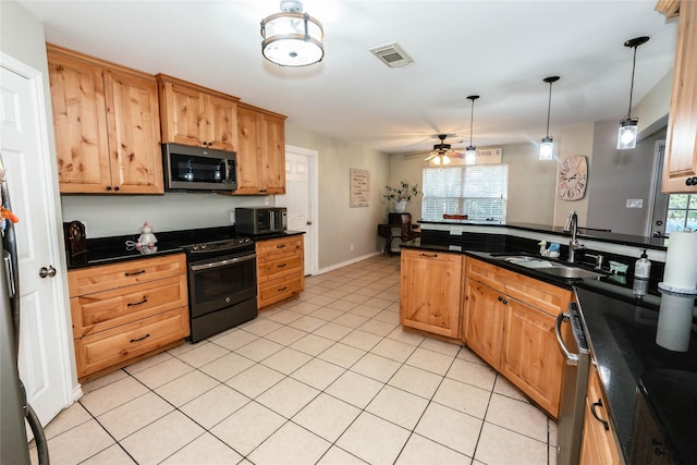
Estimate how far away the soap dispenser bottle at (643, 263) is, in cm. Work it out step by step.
Endpoints: (645, 250), (641, 279)
Real size ~ 16.9 cm
Apparent size = sqrt((645 - 641)**2 + (279 - 250)**2) = 29 px
Focal length ~ 300 px
Distance = focal length * real size / apparent size = 300 * 16.9 / 29 = 174.8 cm
